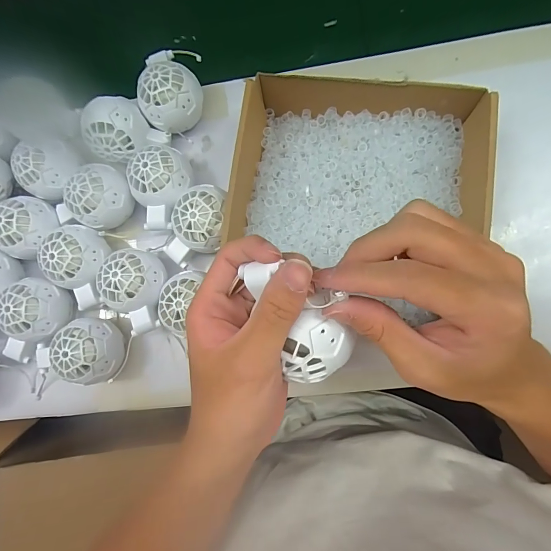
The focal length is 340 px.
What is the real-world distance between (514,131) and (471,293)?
28.2 centimetres

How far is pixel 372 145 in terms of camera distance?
0.321 m

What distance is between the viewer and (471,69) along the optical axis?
0.344 meters

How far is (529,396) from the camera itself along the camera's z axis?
192 millimetres

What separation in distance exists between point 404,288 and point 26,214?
14.07 inches

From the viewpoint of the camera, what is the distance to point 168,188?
32.5 centimetres

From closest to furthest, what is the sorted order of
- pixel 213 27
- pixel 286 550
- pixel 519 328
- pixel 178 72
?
pixel 519 328
pixel 286 550
pixel 178 72
pixel 213 27

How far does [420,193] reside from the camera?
315 mm

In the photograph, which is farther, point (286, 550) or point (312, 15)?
point (312, 15)

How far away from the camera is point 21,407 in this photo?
1.202ft

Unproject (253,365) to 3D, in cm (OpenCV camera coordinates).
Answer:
(-1.1, 4.5, 17.1)

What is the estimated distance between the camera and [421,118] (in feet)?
1.037

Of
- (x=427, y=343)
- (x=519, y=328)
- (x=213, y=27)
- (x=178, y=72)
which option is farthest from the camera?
(x=213, y=27)

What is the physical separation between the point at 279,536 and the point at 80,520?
235 mm

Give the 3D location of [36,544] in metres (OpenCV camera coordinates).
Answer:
(-0.220, 0.248, 0.316)

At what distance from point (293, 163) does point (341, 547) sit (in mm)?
306

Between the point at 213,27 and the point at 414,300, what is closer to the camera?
the point at 414,300

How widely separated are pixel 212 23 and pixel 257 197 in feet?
0.923

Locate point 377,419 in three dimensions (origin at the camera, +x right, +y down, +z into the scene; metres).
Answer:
(0.115, 0.163, 0.390)

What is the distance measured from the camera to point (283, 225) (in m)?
0.324

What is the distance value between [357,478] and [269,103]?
348mm

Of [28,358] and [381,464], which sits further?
[28,358]

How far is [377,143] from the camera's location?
32.0 cm
